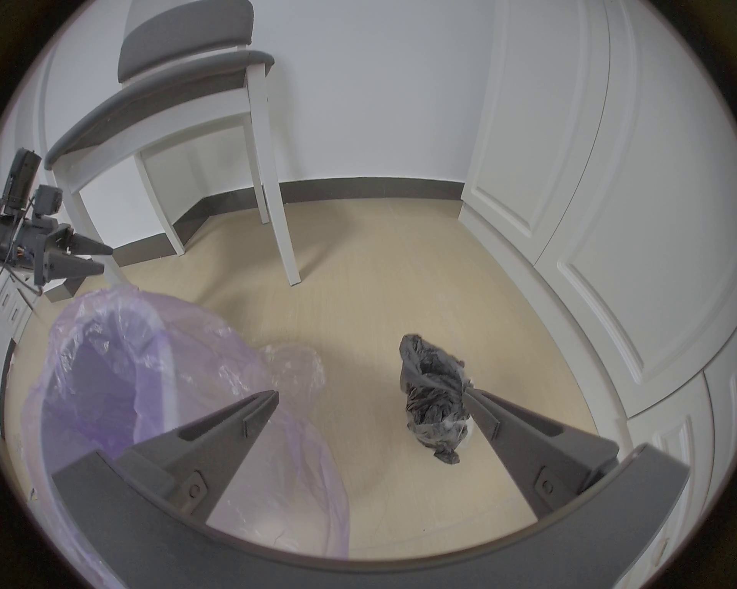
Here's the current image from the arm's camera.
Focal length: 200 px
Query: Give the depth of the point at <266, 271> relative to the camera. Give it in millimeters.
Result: 475mm
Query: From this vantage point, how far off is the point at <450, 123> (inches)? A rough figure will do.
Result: 24in
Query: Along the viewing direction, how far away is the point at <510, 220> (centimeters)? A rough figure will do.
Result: 45cm
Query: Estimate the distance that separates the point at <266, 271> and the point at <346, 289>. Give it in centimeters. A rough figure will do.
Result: 22cm
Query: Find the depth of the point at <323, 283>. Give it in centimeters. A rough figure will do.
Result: 45cm
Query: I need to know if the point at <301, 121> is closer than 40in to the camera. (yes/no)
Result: yes
